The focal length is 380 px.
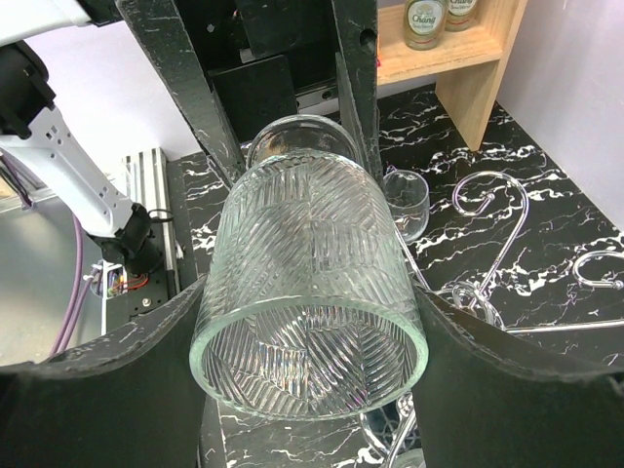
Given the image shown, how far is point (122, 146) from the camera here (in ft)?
2.784

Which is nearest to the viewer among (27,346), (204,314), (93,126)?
(204,314)

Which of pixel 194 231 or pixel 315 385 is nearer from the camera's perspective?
pixel 315 385

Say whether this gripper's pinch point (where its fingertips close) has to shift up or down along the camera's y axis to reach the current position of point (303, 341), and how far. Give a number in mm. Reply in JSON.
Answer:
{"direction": "down", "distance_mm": 21}

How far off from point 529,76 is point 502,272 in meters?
0.390

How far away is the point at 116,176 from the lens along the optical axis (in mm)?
840

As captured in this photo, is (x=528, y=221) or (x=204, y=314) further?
(x=528, y=221)

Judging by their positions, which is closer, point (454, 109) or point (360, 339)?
point (360, 339)

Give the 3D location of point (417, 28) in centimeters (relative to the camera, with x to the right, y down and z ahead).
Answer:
(15.5, -31.9, 57.7)

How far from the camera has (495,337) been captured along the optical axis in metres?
0.086

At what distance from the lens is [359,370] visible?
141mm

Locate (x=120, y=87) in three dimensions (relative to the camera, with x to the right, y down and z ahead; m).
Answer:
(-0.381, -0.294, 0.737)

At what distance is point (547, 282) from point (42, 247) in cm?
92.4

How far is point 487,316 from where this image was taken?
0.571m

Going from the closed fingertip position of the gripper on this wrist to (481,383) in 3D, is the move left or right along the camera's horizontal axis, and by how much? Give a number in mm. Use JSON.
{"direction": "right", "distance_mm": 37}

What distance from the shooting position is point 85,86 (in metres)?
0.715

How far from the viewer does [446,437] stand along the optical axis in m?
0.101

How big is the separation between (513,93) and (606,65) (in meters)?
0.221

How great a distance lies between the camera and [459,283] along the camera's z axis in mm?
615

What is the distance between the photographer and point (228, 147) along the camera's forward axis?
174mm

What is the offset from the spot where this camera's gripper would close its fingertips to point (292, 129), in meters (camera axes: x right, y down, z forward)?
(-0.009, -0.069, 0.023)

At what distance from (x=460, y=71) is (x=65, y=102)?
0.764 metres

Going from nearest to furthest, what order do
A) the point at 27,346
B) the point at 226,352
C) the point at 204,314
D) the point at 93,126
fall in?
1. the point at 204,314
2. the point at 226,352
3. the point at 27,346
4. the point at 93,126

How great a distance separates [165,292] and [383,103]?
62.1cm

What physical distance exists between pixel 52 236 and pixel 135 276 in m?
0.245

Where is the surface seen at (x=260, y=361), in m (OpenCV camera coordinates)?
(-0.020, 0.045, 0.140)

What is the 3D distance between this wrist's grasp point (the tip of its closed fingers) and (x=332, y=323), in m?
0.018
